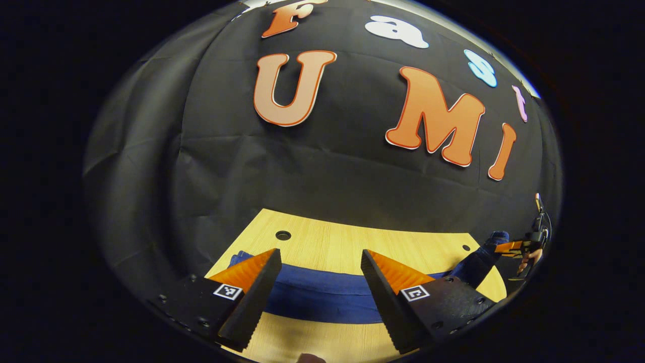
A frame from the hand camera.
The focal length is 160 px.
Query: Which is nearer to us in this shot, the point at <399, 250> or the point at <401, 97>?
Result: point at <401, 97>
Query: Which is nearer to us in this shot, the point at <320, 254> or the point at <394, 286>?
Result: point at <394, 286>
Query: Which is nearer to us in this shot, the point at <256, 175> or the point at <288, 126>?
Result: point at <288, 126>
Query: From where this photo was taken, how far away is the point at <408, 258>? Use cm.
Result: 50.0
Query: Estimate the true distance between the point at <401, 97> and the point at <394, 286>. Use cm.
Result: 50.0
